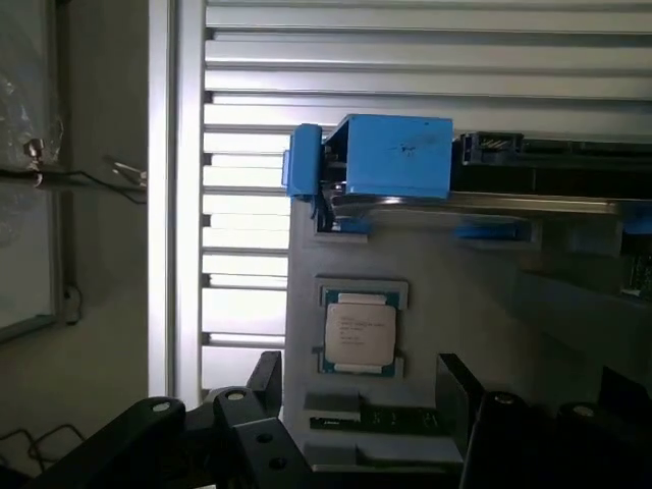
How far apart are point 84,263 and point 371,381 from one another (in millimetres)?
1116

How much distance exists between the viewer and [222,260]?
26.7 centimetres

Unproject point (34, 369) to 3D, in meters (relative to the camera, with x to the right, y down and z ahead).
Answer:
(-0.844, 0.348, 1.150)

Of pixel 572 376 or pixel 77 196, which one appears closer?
pixel 572 376

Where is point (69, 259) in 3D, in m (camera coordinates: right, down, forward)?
(-0.720, 0.028, 1.121)

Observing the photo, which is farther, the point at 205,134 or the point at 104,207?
the point at 104,207

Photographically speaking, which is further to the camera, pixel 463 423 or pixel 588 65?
pixel 588 65

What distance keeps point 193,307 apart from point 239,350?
43mm

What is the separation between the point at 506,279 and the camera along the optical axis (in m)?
0.251

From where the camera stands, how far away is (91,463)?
73 millimetres

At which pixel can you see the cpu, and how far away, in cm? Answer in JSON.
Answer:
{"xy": [359, 333], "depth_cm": 24.4}

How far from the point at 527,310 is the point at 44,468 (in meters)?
1.461

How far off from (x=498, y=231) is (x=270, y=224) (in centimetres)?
14.1

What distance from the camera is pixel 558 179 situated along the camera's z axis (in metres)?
0.103

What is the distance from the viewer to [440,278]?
9.96 inches

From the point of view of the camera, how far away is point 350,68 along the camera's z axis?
0.837ft

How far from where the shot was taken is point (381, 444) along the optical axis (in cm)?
25.9

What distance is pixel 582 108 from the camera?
0.250 metres
